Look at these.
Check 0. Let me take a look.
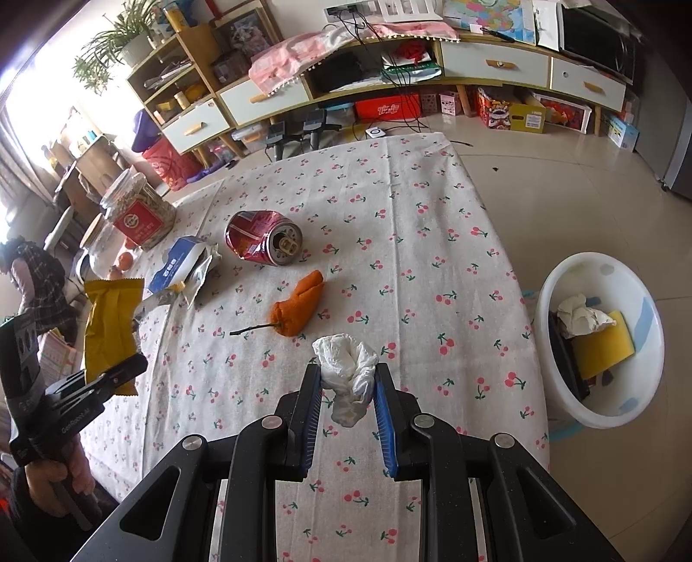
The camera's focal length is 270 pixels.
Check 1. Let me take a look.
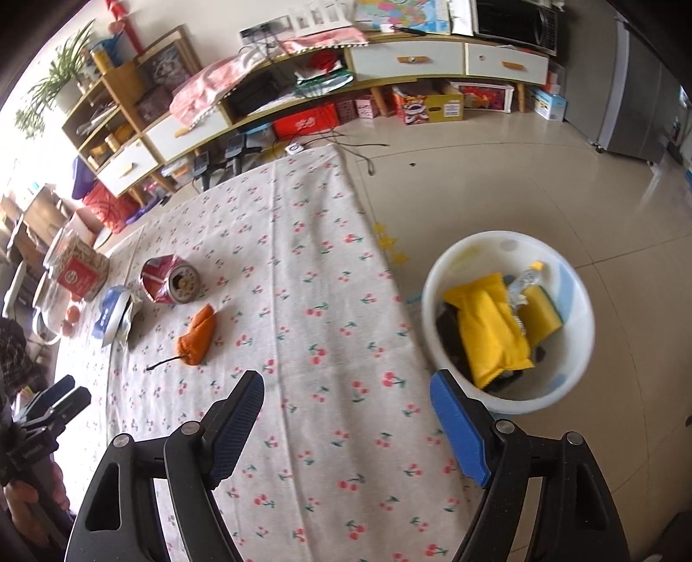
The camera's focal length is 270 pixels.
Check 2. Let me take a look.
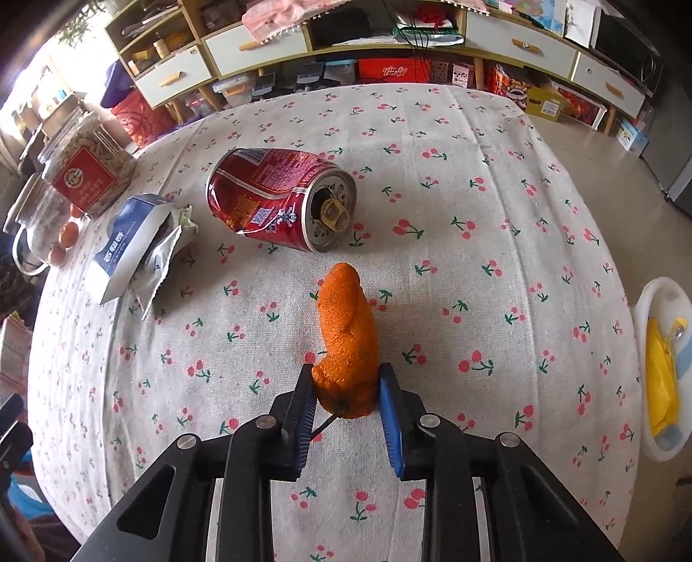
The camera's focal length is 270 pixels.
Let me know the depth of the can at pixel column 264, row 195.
14.3 centimeters.
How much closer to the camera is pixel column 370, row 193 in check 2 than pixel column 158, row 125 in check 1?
55.7 centimeters.
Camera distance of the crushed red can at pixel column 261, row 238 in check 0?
27.4 centimeters.
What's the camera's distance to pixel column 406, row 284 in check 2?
14.2 centimeters.
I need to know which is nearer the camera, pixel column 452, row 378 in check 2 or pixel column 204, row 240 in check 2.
Pixel column 452, row 378 in check 2.
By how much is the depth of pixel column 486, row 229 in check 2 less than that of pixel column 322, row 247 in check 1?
13.3 centimeters.
